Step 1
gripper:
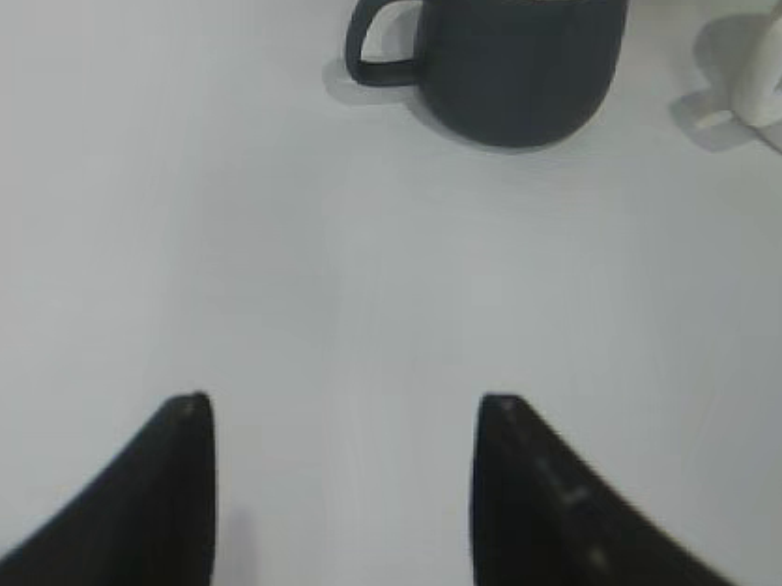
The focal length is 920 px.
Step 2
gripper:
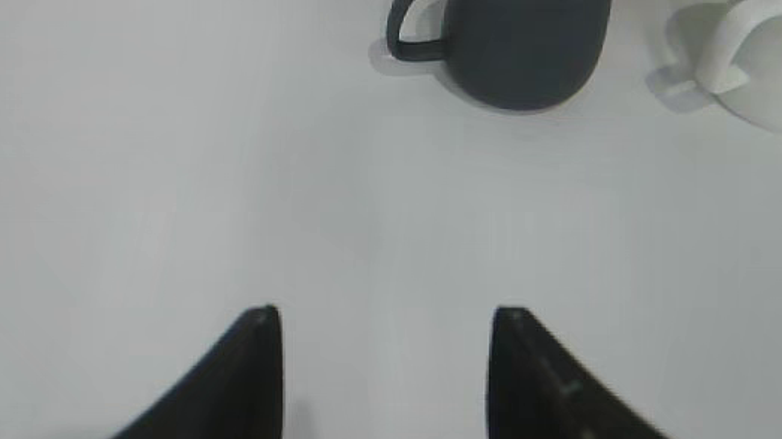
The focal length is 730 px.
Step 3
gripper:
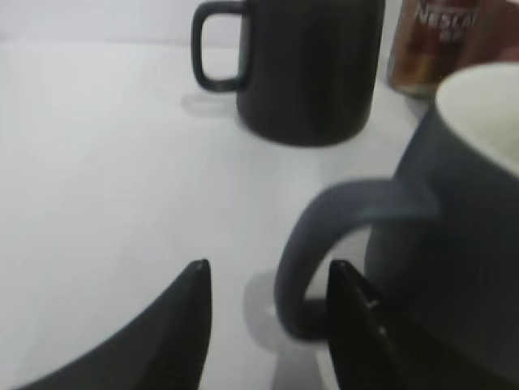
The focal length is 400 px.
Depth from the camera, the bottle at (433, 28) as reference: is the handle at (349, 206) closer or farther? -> Closer.
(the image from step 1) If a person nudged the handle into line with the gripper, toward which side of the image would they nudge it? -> Left.
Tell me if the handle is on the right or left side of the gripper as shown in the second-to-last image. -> Right.
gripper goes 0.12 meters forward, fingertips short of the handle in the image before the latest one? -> Yes.
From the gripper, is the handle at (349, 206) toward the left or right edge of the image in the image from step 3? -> Right.
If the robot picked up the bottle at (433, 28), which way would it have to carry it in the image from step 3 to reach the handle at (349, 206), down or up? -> Down.
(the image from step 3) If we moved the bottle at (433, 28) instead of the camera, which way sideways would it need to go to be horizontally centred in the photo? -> Left.
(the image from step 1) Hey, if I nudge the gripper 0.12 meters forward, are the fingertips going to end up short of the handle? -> Yes.
